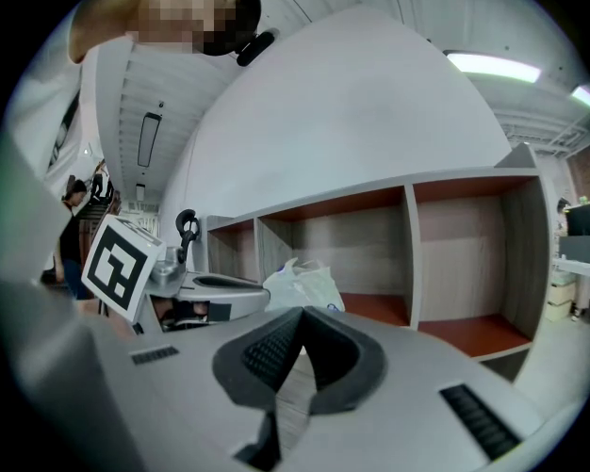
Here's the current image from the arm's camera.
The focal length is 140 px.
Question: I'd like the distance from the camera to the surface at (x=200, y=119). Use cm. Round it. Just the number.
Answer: 137

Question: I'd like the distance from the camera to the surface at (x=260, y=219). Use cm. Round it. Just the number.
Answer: 34

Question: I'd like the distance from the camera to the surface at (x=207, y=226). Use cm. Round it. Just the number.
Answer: 50

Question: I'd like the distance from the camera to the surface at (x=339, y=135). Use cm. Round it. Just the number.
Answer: 34

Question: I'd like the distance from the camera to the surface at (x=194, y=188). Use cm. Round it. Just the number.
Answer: 104

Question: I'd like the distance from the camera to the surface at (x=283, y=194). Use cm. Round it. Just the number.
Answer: 46

